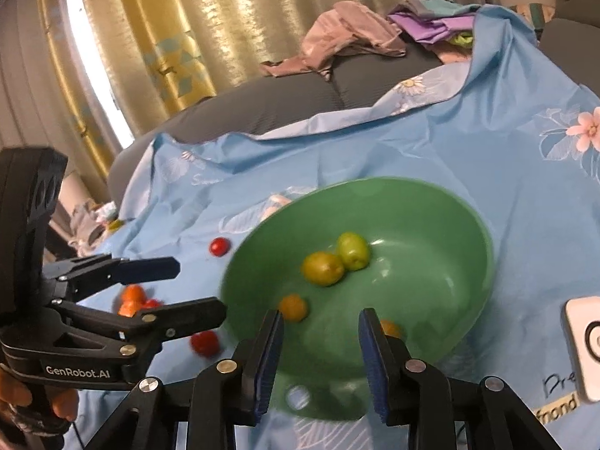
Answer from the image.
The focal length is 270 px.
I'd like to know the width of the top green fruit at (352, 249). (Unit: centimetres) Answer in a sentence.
For the top green fruit at (352, 249), the width is 2.8 centimetres.
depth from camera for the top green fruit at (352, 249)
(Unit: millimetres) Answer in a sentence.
From where the picture was taken, the top green fruit at (352, 249) is about 249 millimetres away.
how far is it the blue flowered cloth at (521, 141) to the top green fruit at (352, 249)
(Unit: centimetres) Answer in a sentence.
The blue flowered cloth at (521, 141) and the top green fruit at (352, 249) sit about 38.7 centimetres from each other.
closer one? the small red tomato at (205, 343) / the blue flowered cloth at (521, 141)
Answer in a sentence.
When the small red tomato at (205, 343) and the blue flowered cloth at (521, 141) are compared by distance to the camera, the closer is the small red tomato.
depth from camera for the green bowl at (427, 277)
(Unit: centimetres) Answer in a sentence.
Along the camera's viewing axis, the green bowl at (427, 277) is 21.7 centimetres out.
